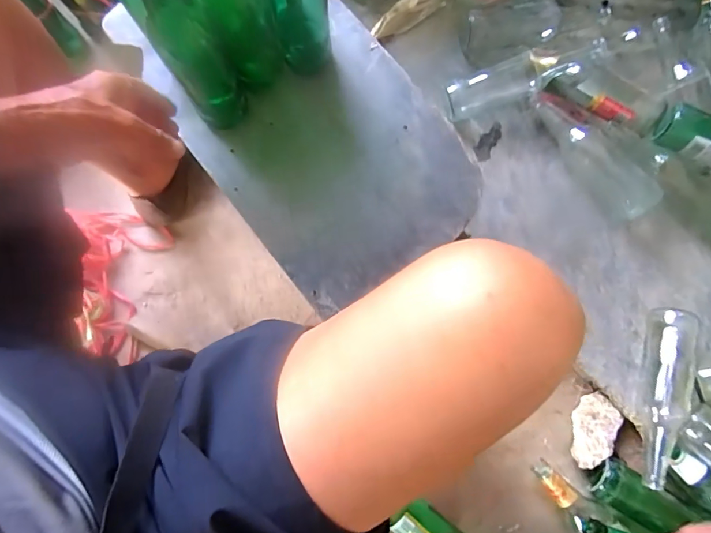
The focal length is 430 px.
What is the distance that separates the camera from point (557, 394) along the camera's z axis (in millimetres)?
725

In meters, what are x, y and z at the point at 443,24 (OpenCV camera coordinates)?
(0.165, -0.454, 0.805)

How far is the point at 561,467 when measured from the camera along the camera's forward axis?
2.304 feet

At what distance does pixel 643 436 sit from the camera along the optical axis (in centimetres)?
66.7

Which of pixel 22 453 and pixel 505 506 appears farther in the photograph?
pixel 505 506

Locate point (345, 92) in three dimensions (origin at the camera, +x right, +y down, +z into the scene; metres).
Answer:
(-0.013, -0.240, 0.593)

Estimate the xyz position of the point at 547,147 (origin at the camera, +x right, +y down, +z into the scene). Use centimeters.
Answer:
(34.8, -21.4, 77.5)

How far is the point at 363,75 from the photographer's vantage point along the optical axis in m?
0.60

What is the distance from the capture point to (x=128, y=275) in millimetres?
751

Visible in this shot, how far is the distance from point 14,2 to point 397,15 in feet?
2.01

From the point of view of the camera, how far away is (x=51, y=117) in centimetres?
35.0

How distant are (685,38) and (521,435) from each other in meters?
0.74

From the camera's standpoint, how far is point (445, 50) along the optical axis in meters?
0.79

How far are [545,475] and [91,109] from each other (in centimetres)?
75.4

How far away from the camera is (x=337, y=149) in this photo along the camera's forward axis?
58.1 cm

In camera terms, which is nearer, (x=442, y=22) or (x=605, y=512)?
(x=605, y=512)

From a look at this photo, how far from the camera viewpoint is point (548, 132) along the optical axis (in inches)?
30.06

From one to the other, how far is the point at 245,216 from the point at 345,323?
0.33 meters

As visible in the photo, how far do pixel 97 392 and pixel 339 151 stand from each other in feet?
1.30

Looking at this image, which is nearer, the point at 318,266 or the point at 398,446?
the point at 398,446

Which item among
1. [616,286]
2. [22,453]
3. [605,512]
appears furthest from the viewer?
[616,286]

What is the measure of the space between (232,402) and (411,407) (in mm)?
130

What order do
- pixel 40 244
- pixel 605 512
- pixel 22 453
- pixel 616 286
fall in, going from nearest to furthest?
pixel 22 453
pixel 40 244
pixel 605 512
pixel 616 286
